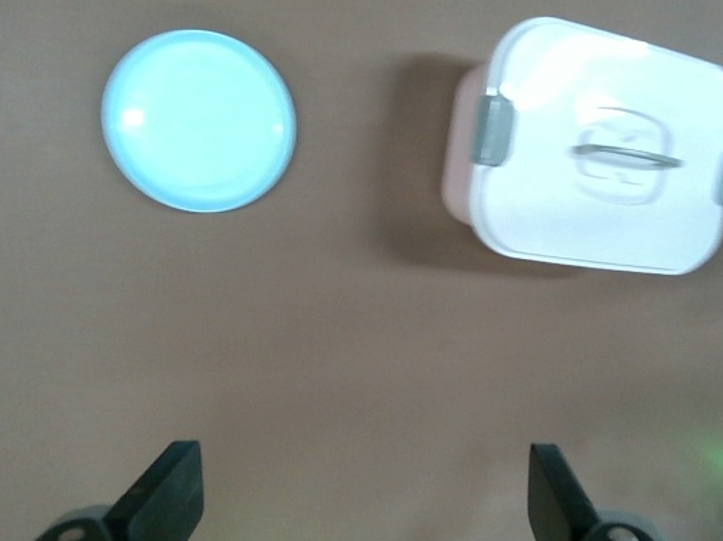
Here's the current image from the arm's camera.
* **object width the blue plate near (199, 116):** 19.2 cm
